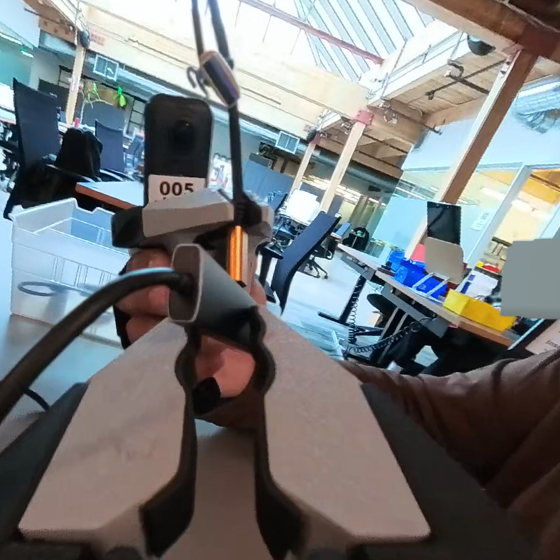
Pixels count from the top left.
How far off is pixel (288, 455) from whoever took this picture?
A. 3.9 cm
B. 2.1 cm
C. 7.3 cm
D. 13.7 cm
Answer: C
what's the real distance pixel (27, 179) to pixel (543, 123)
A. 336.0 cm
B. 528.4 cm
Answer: B
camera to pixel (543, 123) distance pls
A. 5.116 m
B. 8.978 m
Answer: A
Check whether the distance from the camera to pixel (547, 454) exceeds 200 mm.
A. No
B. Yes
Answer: B
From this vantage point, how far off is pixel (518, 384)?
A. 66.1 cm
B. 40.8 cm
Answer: B
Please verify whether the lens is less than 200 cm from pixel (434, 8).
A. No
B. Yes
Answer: A
